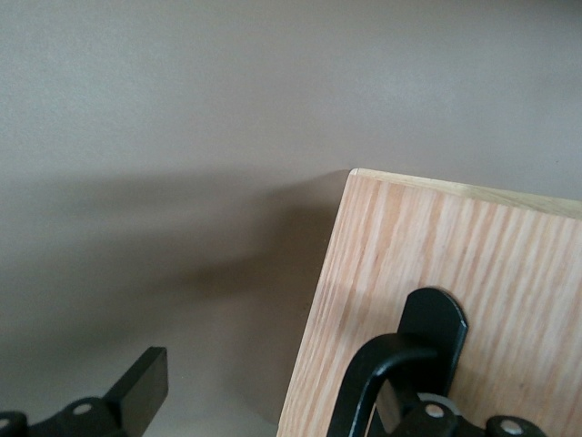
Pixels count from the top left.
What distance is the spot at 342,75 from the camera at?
approx. 0.380 m
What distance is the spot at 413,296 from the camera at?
approx. 0.188 m
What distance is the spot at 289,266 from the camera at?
approx. 0.409 m
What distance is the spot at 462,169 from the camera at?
approx. 0.500 m
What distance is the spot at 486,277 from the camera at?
approx. 0.158 m
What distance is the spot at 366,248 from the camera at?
approx. 0.253 m
